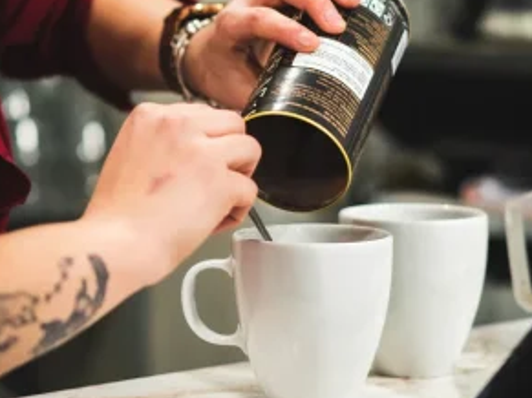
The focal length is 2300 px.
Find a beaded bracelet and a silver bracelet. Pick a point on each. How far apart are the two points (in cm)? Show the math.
Beaded bracelet: at (181, 41), depth ~ 153.8 cm
Silver bracelet: at (181, 52), depth ~ 153.4 cm
Difference in the image plane ~ 0.8 cm
Depth difference = 153.8 - 153.4 = 0.4 cm
Distance = sqrt(difference in the image plane**2 + depth difference**2) = sqrt(0.8**2 + 0.4**2) = 0.9 cm
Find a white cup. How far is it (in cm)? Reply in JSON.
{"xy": [304, 311], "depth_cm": 120.8}
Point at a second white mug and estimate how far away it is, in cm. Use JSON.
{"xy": [428, 283], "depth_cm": 128.8}
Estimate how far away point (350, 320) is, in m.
1.215
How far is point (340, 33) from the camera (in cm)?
124.8
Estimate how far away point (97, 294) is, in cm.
114.4
